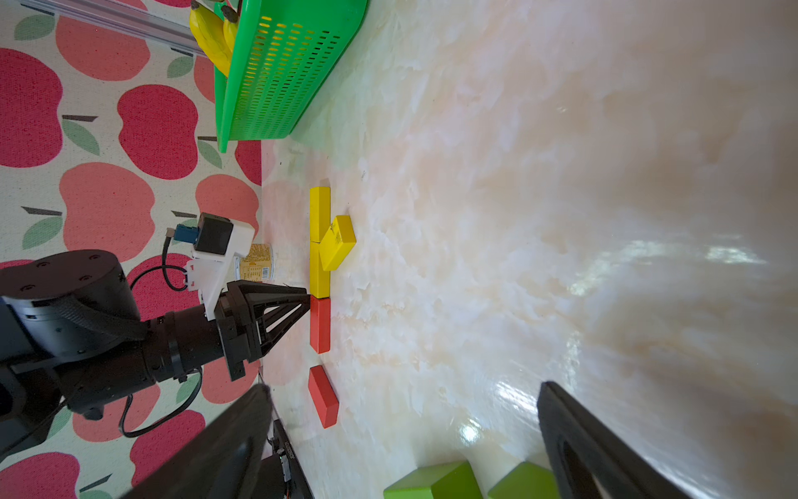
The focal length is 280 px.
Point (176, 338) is 14 centimetres above the tabletop.
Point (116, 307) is 18 centimetres above the tabletop.
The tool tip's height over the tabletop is 7 centimetres.
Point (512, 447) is 0 centimetres above the tabletop.
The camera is 13 centimetres above the tabletop.
